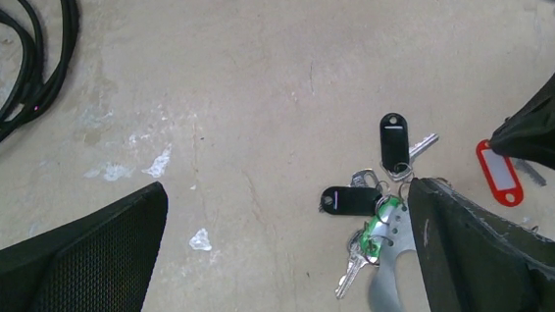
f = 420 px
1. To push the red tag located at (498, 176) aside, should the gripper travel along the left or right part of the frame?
right
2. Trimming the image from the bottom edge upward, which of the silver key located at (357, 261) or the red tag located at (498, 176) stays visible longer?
the red tag
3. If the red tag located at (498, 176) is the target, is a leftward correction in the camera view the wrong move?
yes
